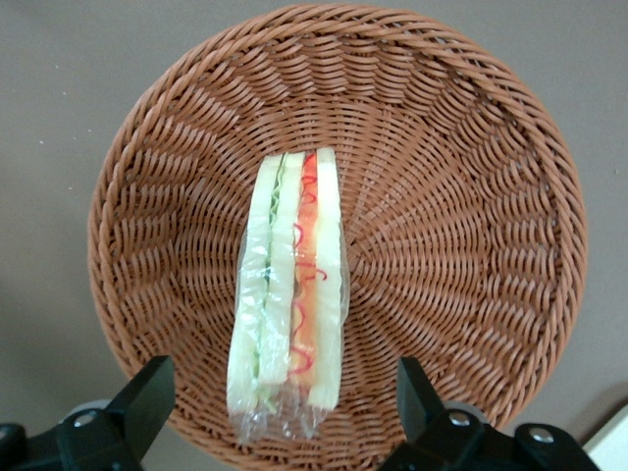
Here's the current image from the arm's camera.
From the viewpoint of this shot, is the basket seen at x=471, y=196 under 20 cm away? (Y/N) N
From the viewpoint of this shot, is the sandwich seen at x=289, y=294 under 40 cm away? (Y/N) Y
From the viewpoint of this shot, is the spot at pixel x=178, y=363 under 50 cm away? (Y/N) Y
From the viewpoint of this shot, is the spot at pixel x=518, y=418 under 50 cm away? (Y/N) Y
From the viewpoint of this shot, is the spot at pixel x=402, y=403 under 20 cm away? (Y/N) Y
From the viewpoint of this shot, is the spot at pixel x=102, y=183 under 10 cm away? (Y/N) N
